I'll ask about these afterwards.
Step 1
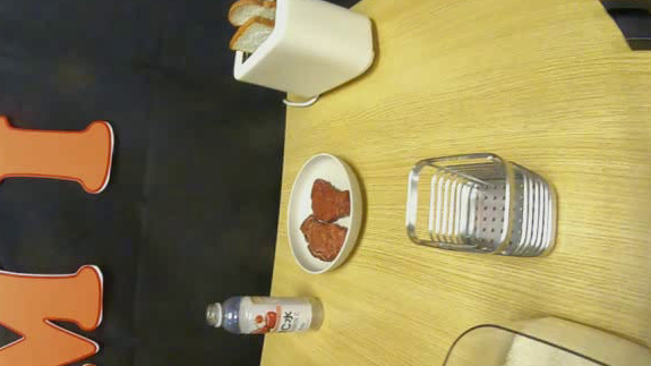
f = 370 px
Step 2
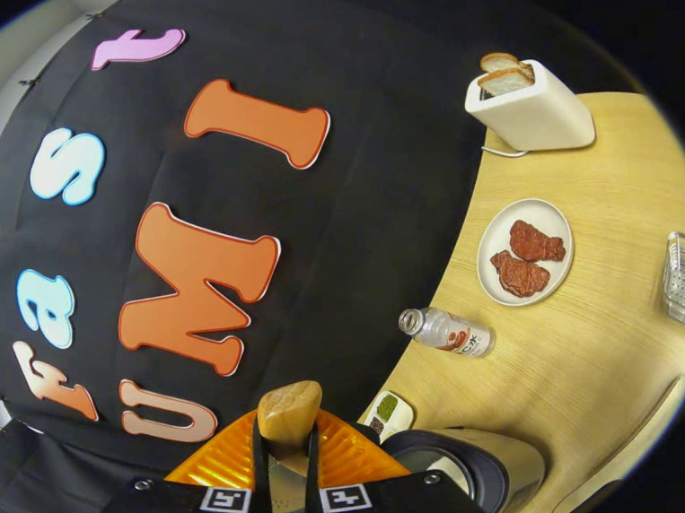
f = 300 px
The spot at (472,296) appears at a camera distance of 22 in.
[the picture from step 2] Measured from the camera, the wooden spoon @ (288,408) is 4 in away.
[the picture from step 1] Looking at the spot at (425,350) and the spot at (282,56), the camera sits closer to the spot at (425,350).
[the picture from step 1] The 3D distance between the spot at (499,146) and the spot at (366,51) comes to 10 in.
